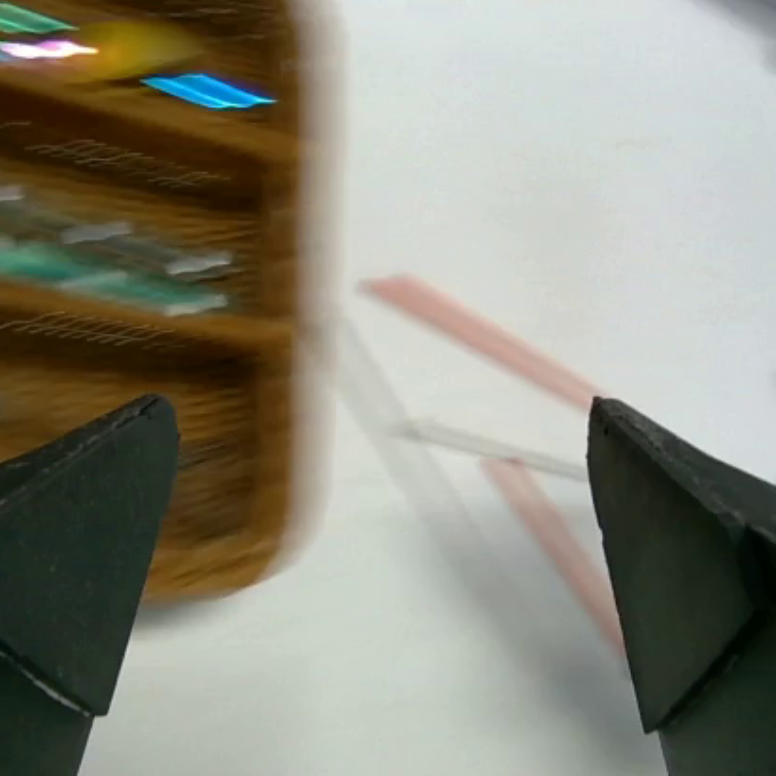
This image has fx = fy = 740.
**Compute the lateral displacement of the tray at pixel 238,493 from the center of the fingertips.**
6.3 cm left

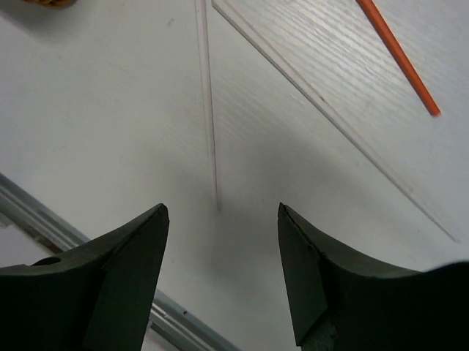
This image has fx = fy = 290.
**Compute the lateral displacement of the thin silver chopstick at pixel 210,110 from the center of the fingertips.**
1.2 cm left

